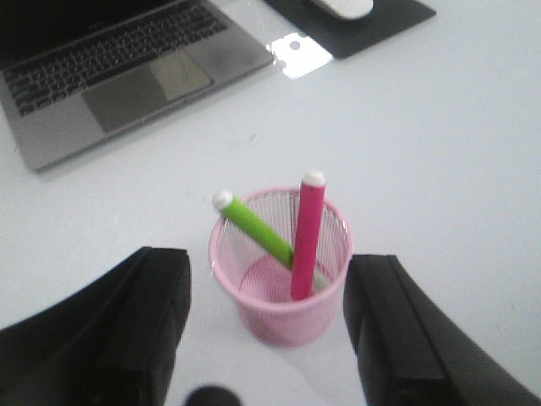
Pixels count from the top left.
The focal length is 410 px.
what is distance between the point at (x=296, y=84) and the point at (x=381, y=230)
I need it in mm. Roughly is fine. 208
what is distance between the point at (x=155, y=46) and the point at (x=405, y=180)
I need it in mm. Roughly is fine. 356
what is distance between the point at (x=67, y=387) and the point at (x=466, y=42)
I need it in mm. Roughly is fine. 548
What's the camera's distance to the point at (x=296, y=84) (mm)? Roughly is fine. 482
